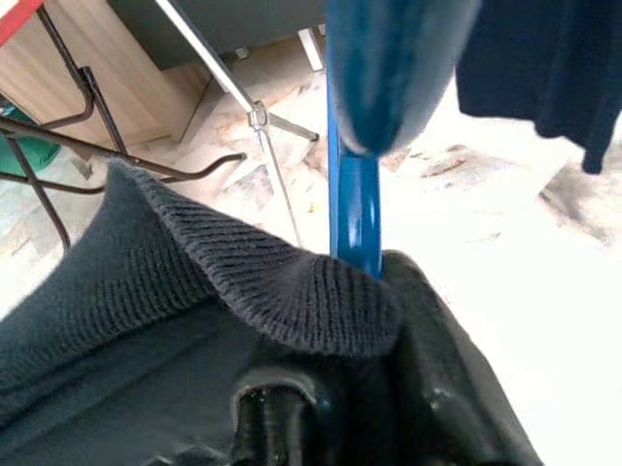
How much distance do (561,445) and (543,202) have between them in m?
0.47

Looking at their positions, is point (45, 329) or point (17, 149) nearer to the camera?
point (45, 329)

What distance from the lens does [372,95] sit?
0.196 feet

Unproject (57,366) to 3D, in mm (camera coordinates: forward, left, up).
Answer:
(88, 57, -32)

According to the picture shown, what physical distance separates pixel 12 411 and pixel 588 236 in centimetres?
91.9

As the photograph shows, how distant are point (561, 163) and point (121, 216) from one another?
3.280ft

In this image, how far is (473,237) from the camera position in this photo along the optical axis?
0.86 meters

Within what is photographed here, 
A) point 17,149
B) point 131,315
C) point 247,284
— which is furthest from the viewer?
point 17,149

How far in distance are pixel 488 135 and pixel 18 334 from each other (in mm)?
1072

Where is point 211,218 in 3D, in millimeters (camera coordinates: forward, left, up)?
(72, 18, 2)

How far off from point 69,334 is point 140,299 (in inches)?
0.77

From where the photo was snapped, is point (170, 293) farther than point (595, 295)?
No

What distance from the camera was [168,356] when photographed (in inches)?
3.38

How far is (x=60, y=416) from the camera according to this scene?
94mm

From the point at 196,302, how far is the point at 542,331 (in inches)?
31.43

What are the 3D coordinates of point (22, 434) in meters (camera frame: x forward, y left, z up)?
(0.096, 0.071, -0.051)

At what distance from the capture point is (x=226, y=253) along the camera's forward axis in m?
0.07

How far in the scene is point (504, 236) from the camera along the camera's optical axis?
83.6 centimetres

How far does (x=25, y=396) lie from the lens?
9.1 centimetres

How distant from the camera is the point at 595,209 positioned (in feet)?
2.60

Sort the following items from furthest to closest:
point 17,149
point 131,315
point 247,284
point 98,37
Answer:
point 98,37, point 17,149, point 131,315, point 247,284

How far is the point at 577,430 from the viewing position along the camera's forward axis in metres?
0.63

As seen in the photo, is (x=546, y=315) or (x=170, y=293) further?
(x=546, y=315)
